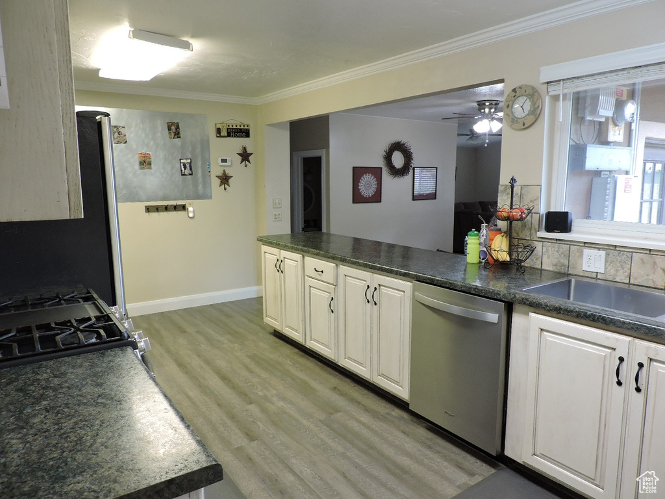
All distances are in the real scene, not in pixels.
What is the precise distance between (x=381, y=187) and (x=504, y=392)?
5.05 m

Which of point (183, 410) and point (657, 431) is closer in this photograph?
point (657, 431)

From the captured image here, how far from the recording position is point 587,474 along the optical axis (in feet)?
6.44

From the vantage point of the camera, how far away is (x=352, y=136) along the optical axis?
6602 millimetres

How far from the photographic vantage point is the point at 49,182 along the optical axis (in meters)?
0.63

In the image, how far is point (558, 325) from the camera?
2012 millimetres

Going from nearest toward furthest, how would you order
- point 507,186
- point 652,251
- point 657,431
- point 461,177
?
point 657,431 → point 652,251 → point 507,186 → point 461,177

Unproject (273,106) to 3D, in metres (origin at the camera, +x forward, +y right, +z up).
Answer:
(5.09, -0.66, 1.57)

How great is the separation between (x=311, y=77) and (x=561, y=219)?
2.53 meters

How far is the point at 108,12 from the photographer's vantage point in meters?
2.54

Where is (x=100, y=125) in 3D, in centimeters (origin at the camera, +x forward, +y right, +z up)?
(217, -109, 58)

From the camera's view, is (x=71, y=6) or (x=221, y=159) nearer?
(x=71, y=6)

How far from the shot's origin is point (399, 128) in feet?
23.5

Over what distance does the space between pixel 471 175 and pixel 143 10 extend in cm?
972

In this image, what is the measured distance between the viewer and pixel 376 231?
278 inches

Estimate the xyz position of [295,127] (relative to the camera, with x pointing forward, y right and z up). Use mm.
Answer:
(6906, -559, 1831)

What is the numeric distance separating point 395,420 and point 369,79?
102 inches

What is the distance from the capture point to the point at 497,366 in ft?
7.39

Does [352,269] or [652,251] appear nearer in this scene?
[652,251]

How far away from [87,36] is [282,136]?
2.66 meters

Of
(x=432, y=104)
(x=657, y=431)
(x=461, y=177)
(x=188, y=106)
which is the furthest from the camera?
(x=461, y=177)

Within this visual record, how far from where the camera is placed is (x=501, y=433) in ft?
7.61

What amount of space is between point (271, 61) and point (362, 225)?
11.7ft
